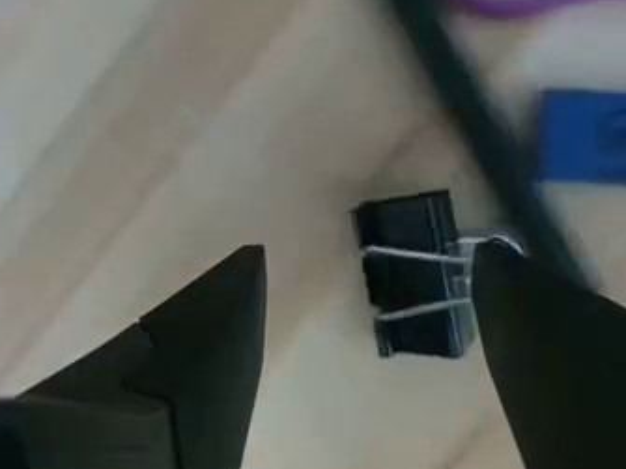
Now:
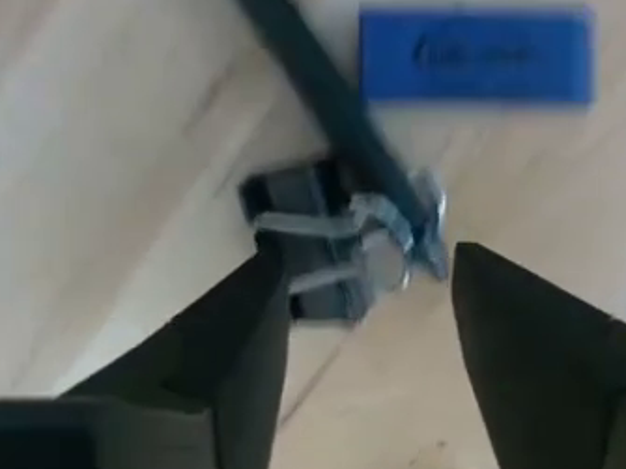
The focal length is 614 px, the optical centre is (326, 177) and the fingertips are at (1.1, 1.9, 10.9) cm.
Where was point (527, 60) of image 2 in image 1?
out of view
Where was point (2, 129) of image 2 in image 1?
[197, 171]
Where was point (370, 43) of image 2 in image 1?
[551, 119]
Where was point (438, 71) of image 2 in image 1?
[617, 150]
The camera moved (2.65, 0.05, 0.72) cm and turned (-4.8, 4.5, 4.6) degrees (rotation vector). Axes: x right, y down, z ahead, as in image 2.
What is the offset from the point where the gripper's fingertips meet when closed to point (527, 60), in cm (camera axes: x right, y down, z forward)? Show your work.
Same point in image 1: out of view, so can't triangulate
Depth: about 12.0 cm
Right of the camera = (x - centre x) * depth / focal length = (527 - 326) * 12.0 / 614 = 3.9 cm
Down from the camera = (y - centre y) * depth / focal length = (60 - 177) * 12.0 / 614 = -2.3 cm
Offset = (right, down, depth) - fingertips = (3.9, -2.3, 12.0) - (1.1, 1.9, 10.9) = (2.8, -4.2, 1.1) cm
Between the fingers? no
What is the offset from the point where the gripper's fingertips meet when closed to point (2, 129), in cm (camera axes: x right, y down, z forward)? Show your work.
Same point in image 1: (197, 171)
Lens distortion: small
Without the rotation = (197, 171) rotated by (4.8, -4.5, -4.6) degrees = (143, 131)
Shift in x = 143 - 2 = 141 px
Pixels from centre = 143 - 326 = -183 px
Depth = (focal length * move right - pixels from centre * move ahead) / shift = (614 * 2.65 - (-183) * 0.72) / 141 = (1627.1 - (-131.76)) / 141 = 1758.86 / 141 = 12.5 cm
Right of the camera = (x - centre x) * depth / focal length = (2 - 326) * 12.5 / 614 = -6.6 cm
Down from the camera = (y - centre y) * depth / focal length = (129 - 177) * 12.5 / 614 = -1.0 cm
Offset = (right, down, depth) - fingertips = (-6.6, -1.0, 12.5) - (1.1, 1.9, 10.9) = (-7.7, -2.9, 1.6) cm
Between the fingers? no
